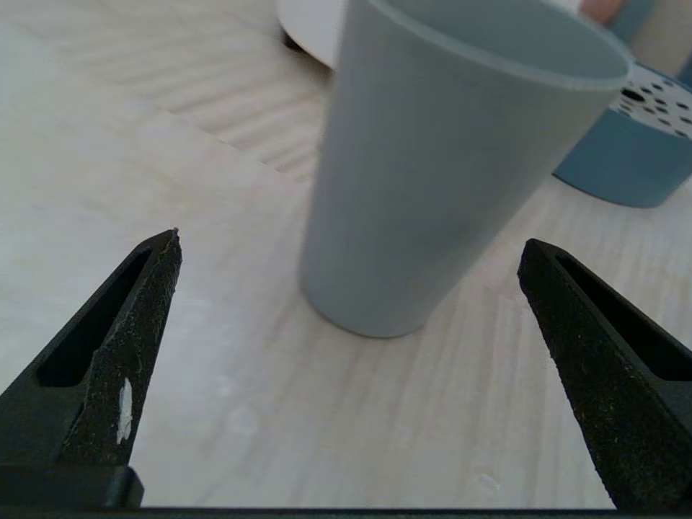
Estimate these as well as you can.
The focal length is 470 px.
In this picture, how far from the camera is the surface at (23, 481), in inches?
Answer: The depth is 2.3 inches.
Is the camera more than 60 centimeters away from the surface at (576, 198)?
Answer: Nope.
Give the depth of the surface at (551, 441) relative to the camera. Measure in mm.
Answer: It's roughly 190 millimeters from the lens.
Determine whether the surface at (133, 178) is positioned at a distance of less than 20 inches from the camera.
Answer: Yep.
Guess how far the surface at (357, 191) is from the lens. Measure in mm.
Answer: The surface at (357, 191) sits about 156 millimeters away.
